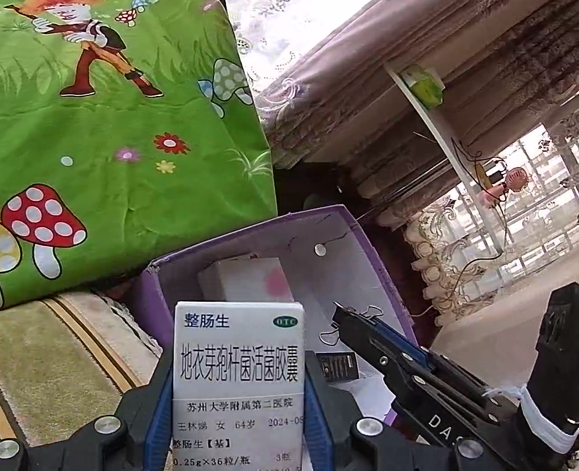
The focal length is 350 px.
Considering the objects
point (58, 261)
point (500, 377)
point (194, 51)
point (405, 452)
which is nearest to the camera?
point (405, 452)

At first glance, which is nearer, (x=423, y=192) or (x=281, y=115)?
(x=281, y=115)

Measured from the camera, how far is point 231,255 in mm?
348

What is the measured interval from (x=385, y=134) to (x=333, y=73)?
31.16 inches

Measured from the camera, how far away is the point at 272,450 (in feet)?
0.292

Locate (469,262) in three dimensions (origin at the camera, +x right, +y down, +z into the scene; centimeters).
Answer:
(92.6, 11.8, 162.3)

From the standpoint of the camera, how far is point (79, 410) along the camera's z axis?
11.0 cm

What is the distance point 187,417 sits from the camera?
3.48 inches

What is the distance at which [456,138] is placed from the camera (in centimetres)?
122.8

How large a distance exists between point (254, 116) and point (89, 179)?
8.55 inches

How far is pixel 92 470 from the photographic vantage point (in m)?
0.051

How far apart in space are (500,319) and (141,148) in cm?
171.5

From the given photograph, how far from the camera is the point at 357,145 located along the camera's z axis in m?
1.747

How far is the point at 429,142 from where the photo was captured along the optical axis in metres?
1.554

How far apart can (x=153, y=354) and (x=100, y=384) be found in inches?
2.05

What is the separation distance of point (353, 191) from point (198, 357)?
1.830 metres

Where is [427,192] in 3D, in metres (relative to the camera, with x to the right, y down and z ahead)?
(0.701, -0.224, 1.664)

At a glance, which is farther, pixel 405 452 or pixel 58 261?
pixel 58 261

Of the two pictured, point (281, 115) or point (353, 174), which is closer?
point (281, 115)

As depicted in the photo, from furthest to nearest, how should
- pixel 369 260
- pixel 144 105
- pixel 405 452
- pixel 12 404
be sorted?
pixel 369 260 → pixel 144 105 → pixel 12 404 → pixel 405 452

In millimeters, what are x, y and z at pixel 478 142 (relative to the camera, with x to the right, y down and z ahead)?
(893, -445, 1432)

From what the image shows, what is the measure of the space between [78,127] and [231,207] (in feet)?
0.520

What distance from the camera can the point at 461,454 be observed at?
0.065 m
